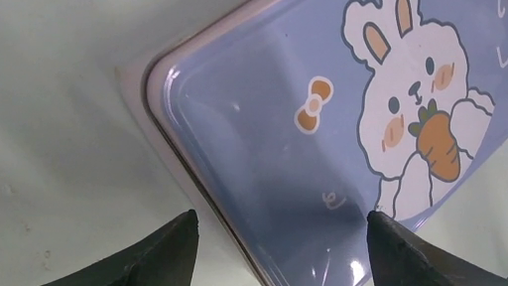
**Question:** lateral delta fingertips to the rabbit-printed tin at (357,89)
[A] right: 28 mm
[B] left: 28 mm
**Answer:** [A]

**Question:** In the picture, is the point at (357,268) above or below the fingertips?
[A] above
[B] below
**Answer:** [B]

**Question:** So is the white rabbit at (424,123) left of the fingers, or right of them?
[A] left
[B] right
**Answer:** [B]

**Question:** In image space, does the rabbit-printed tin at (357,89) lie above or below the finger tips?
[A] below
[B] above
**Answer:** [B]

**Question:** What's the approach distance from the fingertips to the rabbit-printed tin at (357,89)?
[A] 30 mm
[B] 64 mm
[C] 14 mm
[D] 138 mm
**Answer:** [A]

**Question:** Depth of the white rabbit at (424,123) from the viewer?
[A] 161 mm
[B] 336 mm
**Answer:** [A]

